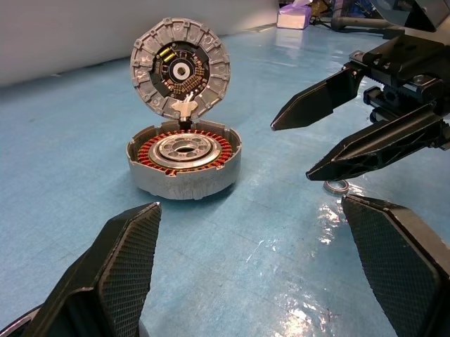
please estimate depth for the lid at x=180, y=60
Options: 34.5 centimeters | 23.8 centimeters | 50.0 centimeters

23.8 centimeters

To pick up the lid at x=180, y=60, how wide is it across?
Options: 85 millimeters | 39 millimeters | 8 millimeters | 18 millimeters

85 millimeters

